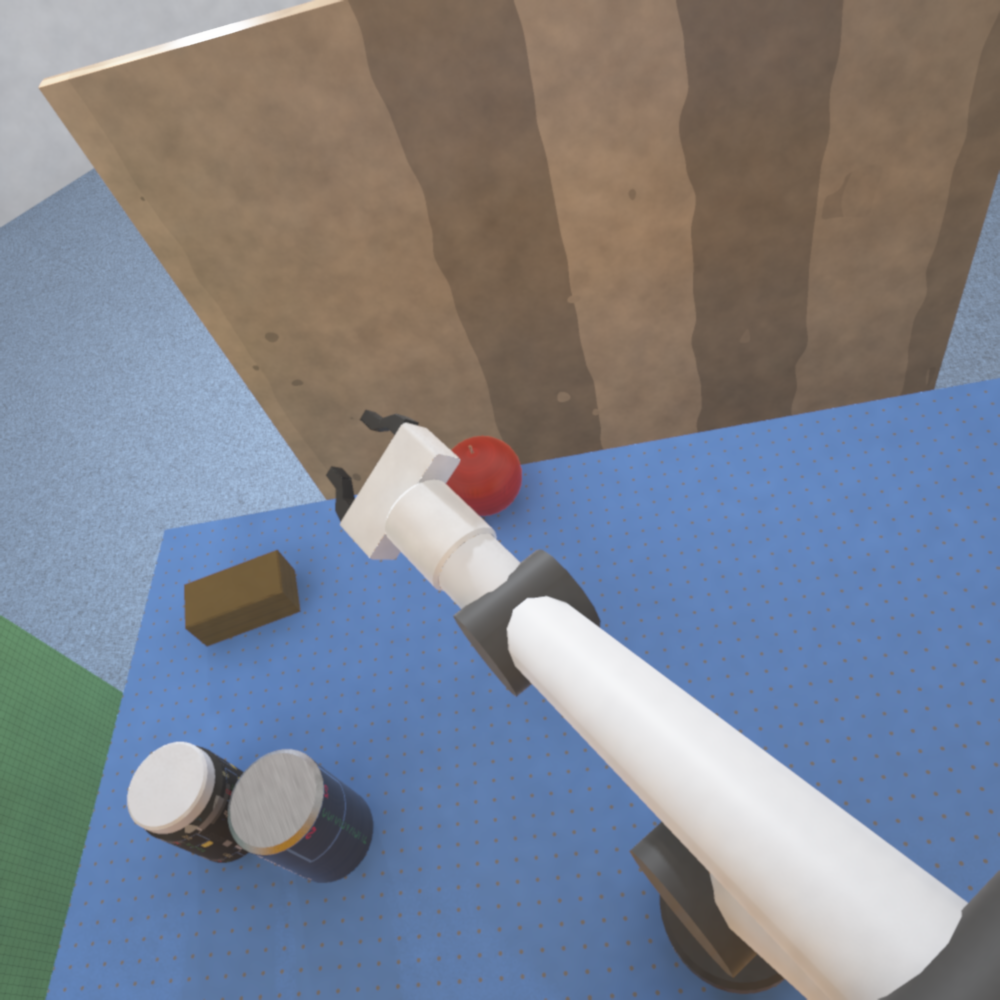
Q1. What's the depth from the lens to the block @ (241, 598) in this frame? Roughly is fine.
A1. 77 cm

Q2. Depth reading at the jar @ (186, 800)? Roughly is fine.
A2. 59 cm

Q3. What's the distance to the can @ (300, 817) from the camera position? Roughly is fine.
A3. 56 cm

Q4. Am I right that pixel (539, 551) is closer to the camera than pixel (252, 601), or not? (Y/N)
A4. Y

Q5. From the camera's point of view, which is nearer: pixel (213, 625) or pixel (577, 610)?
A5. Pixel (577, 610)

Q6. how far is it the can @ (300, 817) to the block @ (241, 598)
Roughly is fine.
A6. 27 cm

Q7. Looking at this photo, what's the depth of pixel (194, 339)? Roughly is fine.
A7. 225 cm

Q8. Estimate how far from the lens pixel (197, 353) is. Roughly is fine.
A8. 221 cm

